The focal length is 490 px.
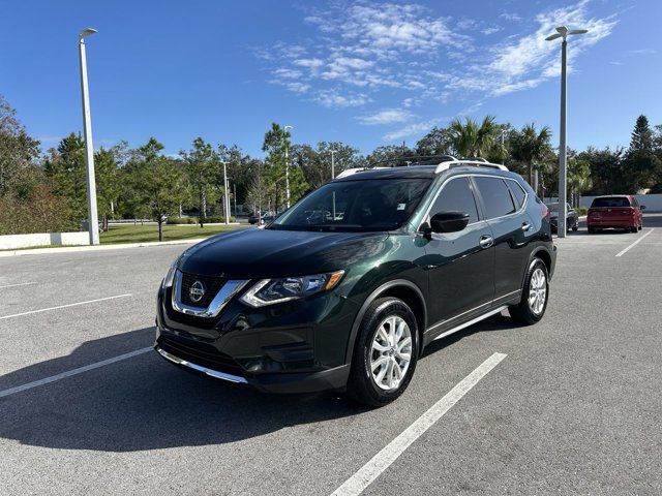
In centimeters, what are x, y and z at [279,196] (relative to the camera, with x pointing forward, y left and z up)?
(3691, 388, 388)

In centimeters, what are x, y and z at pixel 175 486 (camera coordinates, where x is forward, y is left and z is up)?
(269, 86, -131)

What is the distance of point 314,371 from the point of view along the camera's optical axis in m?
3.16

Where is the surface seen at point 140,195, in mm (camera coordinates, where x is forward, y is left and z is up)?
(34000, 13308, 3643)

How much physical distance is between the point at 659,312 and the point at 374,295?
16.9 ft

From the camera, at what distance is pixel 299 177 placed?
37094 mm

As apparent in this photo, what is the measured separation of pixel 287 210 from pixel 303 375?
92.3 inches

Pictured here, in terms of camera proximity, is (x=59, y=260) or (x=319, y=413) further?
(x=59, y=260)

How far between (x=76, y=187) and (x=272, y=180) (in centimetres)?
1610

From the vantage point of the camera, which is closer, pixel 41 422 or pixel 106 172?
pixel 41 422

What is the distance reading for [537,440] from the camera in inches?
123

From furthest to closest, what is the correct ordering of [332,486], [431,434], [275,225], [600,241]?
[600,241] > [275,225] > [431,434] > [332,486]

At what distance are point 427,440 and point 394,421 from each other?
335 millimetres

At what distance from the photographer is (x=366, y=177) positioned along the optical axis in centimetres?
499

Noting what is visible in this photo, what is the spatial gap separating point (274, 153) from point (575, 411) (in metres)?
33.2

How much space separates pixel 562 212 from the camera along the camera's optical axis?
21.2 metres

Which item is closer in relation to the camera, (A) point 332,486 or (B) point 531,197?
(A) point 332,486

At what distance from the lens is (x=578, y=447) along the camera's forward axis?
3.02 m

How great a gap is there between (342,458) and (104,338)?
12.3 feet

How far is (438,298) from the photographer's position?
4074mm

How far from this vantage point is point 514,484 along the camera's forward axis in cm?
265

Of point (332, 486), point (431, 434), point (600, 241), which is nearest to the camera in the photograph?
point (332, 486)

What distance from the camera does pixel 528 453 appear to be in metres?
2.97
